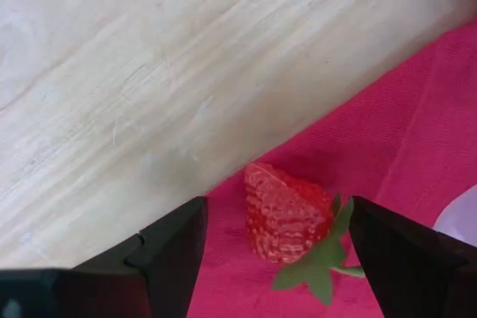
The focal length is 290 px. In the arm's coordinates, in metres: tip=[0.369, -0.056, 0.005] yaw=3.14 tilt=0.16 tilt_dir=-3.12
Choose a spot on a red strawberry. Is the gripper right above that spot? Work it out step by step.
Red strawberry: pixel (288, 201)
Spot straight below the gripper: (280, 211)
Gap right in the picture ≈ 0.000 m
Gap up in the picture ≈ 0.010 m
Picture right, in the arm's axes = (cos(yaw), sin(yaw)) = (cos(3.14), sin(3.14)) = (-1.000, 0.002)
Picture up, in the arm's axes = (-sin(yaw), cos(yaw)) = (-0.002, -1.000)
Move = gap right × picture right + gap up × picture up = 0.000 × (-1.000, 0.002) + 0.010 × (-0.002, -1.000) = (0.000, -0.010) m
Target = tip + move = (0.369, -0.056) + (0.000, -0.010) = (0.369, -0.066) m
Length of the move = √(0.000² + (-0.010)²) = 0.010 m
Lined up (within 0.02 m)? 0.010 < 0.02, so yes
